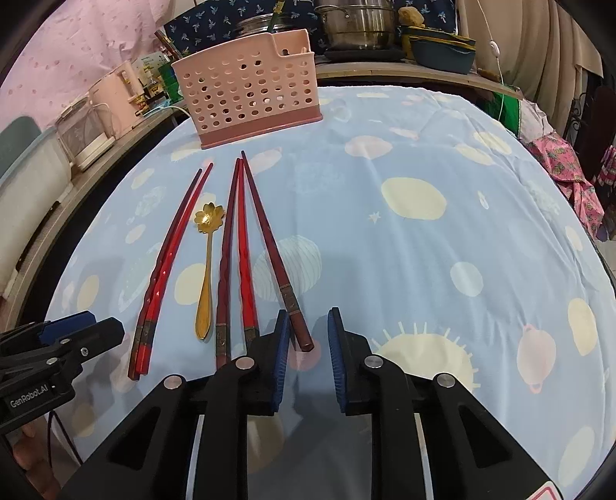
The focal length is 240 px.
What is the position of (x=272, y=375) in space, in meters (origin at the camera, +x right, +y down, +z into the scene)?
(-0.013, 0.040, 0.074)

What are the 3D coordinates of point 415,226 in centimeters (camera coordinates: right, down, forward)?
(7.3, -2.2, 15.3)

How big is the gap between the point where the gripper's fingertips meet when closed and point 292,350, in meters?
0.019

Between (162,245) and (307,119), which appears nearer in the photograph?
(162,245)

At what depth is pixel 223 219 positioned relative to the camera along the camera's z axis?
0.193 m

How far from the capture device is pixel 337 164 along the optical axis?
209 mm

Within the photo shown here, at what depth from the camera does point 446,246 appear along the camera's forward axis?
140 millimetres

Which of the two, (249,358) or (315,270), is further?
(315,270)

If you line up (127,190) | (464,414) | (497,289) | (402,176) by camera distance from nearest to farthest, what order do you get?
(464,414) < (497,289) < (402,176) < (127,190)

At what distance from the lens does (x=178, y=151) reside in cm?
31.7

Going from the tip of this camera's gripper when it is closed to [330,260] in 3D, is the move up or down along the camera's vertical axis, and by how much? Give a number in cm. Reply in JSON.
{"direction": "up", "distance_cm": 3.5}

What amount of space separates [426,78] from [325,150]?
52.5 centimetres

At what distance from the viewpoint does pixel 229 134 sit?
292 millimetres

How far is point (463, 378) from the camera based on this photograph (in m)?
0.092

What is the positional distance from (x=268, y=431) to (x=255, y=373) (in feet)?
0.167

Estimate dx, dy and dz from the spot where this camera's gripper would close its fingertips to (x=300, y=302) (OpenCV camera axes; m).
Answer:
(-0.006, -0.011, 0.006)

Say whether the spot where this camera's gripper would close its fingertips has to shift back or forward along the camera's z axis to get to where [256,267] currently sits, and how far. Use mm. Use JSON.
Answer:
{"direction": "forward", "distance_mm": 26}

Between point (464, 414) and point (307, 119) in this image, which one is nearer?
point (464, 414)

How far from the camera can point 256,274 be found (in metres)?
0.152

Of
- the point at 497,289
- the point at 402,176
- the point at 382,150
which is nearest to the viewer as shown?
the point at 497,289

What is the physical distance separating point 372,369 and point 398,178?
164 millimetres

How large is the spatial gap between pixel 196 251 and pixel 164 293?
0.043 meters

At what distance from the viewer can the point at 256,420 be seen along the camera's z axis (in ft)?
0.322

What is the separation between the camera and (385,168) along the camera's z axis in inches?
7.72

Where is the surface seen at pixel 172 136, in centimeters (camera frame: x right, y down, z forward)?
(-28.7, -25.6, 39.1)

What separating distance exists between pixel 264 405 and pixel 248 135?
0.321 meters

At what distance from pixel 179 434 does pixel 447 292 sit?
14.2 cm
